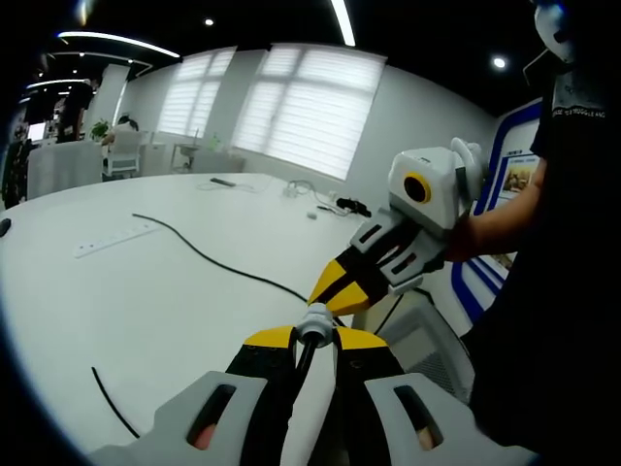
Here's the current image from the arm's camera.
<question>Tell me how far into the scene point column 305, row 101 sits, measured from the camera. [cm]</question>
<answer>Approximately 226.0 centimetres</answer>
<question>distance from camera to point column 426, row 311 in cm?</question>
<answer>Approximately 26.9 centimetres</answer>
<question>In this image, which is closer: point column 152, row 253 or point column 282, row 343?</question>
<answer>Point column 282, row 343</answer>
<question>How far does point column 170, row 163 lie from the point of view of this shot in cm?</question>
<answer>Approximately 277.6 centimetres</answer>
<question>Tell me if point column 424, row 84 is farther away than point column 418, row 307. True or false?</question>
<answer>True</answer>
